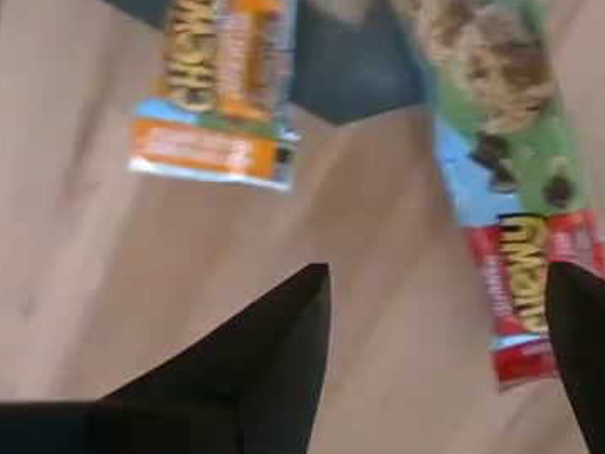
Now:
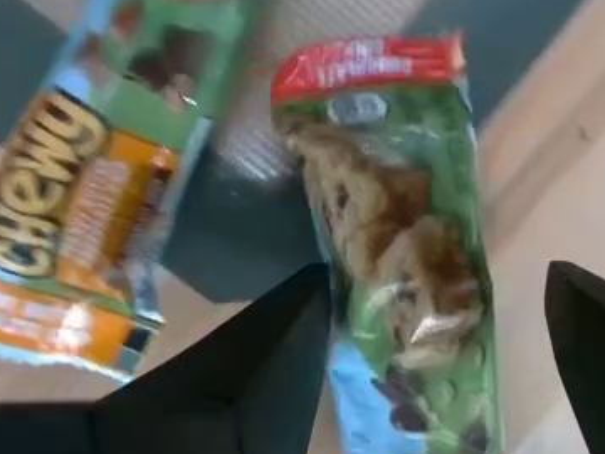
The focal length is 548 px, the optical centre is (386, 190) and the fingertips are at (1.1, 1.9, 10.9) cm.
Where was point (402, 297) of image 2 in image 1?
[477, 77]
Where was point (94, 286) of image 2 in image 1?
[246, 114]
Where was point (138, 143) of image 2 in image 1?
out of view
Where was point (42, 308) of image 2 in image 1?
[215, 140]
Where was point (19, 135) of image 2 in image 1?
[173, 9]
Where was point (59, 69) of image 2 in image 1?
out of view
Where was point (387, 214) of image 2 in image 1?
[453, 10]
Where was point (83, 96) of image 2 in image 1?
out of view
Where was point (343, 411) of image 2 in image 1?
[451, 185]
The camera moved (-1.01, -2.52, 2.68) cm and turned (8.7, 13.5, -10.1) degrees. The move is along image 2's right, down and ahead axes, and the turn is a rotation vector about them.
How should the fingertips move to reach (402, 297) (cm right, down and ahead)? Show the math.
Match in image 1: (477, 77)
Lens distortion: small
With the camera's turn undone = (477, 77) rotated by (-8.7, -13.5, 10.1) degrees = (358, 169)
Parallax in y = 169 - 297 = -128 px
Pixels from centre = 169 - 190 = -21 px
Depth = (focal length · move down - pixels from centre · move ahead) / parallax = (548 · (-2.52) - (-21) · 2.68) / (-128) = (-1380.96 - (-56.28)) / (-128) = -1324.68 / (-128) = 10.3 cm
Right of the camera = (x - centre x) · depth / focal length = (402 - 386) · 10.3 / 548 = 0.3 cm
Down from the camera = (y - centre y) · depth / focal length = (297 - 190) · 10.3 / 548 = 2.0 cm
From the fingertips = (right, down, depth) - fingertips = (0.3, 2.0, 10.3) - (1.1, 1.9, 10.9) = (-0.8, 0.1, -0.6) cm
Between the fingers? yes
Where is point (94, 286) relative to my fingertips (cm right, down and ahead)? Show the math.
Match in image 1: (246, 114)
Lens distortion: small
With the camera's turn undone = (246, 114) rotated by (-8.7, -13.5, 10.1) degrees = (110, 157)
Parallax in y = 157 - 286 = -129 px
Pixels from centre = 157 - 190 = -33 px
Depth = (focal length · move down - pixels from centre · move ahead) / parallax = (548 · (-2.52) - (-33) · 2.68) / (-129) = (-1380.96 - (-88.44)) / (-129) = -1292.52 / (-129) = 10.0 cm
Right of the camera = (x - centre x) · depth / focal length = (94 - 386) · 10.0 / 548 = -5.3 cm
Down from the camera = (y - centre y) · depth / focal length = (286 - 190) · 10.0 / 548 = 1.8 cm
From the fingertips = (right, down, depth) - fingertips = (-5.3, 1.8, 10.0) - (1.1, 1.9, 10.9) = (-6.4, -0.1, -0.9) cm
Between the fingers? no
